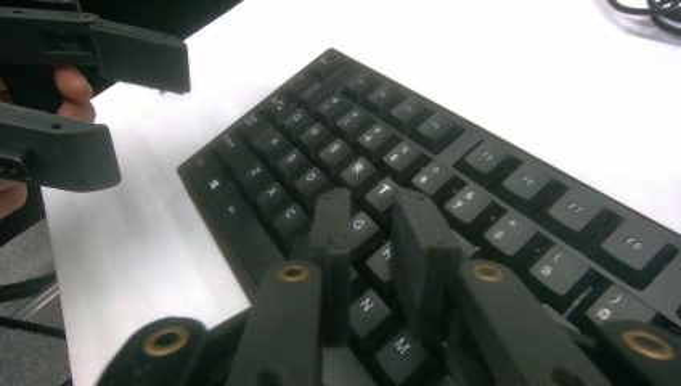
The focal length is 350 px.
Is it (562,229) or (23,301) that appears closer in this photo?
(562,229)

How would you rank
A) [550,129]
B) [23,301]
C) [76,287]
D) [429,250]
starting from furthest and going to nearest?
1. [23,301]
2. [76,287]
3. [550,129]
4. [429,250]

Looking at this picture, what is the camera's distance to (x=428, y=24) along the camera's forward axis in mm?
246

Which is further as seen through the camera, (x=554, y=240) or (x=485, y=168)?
(x=485, y=168)

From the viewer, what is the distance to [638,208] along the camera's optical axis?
0.14 metres

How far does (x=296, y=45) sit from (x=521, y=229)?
227 millimetres

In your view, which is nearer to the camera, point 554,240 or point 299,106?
point 554,240

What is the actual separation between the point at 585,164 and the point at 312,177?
4.87 inches

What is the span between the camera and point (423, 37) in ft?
0.79

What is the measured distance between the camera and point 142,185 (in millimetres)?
237

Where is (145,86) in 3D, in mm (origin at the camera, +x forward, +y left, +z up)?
(169, 95, 52)

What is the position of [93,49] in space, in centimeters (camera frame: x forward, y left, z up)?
(15.3, 10.9, 6.4)

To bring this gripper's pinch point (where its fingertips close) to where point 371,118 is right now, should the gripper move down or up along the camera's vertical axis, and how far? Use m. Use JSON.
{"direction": "up", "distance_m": 0.046}

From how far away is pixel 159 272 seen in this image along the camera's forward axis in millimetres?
191

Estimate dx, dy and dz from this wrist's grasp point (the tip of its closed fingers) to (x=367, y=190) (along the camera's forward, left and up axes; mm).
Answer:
(47, -4, 8)

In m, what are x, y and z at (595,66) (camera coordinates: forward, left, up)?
(0.183, -0.135, 0.067)

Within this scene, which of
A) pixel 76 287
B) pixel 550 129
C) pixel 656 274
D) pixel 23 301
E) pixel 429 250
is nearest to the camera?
pixel 429 250

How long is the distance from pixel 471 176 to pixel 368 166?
45 mm

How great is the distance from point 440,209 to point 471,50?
5.09 inches

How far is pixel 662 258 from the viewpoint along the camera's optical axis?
108 millimetres

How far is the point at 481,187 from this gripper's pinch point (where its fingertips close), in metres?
0.06

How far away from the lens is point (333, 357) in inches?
4.81

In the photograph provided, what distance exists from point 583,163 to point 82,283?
0.27m

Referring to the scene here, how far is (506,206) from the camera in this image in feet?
0.44

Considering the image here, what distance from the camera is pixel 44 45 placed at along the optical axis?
14.5 centimetres

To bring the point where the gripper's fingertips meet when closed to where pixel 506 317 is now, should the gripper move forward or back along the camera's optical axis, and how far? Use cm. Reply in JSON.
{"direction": "back", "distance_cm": 5.6}

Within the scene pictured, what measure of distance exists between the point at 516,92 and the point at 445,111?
0.170ft
